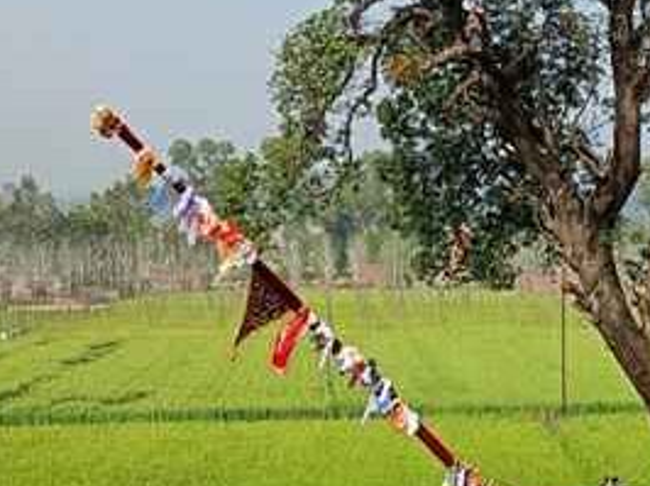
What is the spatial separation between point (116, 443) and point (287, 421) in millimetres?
6612

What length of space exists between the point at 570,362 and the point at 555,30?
42.5m

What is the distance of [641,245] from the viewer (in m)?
27.1

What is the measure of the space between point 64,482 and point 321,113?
18946 millimetres

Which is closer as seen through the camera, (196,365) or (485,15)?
(485,15)

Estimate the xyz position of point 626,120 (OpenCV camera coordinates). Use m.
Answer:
(4.93, -2.00, 25.86)

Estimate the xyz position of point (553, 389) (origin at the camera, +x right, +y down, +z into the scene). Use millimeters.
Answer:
(8546, 5495, 59284)

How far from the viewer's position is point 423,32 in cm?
2709

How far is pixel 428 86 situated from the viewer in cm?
2817

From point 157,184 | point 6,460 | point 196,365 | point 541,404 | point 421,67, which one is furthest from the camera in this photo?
point 196,365

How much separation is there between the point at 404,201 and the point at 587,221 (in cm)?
438

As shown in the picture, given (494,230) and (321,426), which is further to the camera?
(321,426)

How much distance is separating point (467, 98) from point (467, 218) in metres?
2.81

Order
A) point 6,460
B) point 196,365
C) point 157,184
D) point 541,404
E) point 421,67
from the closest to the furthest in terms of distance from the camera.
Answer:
point 157,184, point 421,67, point 6,460, point 541,404, point 196,365

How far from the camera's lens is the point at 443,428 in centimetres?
5018

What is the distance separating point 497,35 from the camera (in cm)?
2777

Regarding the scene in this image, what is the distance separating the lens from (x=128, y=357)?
72.3 m

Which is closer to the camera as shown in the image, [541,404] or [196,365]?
[541,404]

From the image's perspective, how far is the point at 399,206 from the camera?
29.6 meters

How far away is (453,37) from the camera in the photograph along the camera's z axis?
26651mm

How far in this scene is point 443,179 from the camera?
95.8ft

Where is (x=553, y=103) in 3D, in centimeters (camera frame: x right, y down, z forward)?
(404, -247, 2815)

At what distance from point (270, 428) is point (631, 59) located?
2747cm
